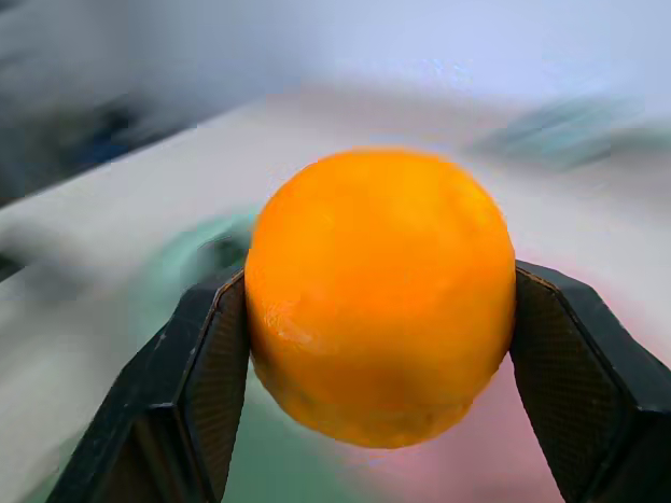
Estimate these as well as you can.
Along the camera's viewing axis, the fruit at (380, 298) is 7.4 cm out.
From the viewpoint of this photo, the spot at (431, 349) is 7.4 cm away.
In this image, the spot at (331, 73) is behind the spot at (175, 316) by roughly 73.7 cm.
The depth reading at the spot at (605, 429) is 6.1 cm.
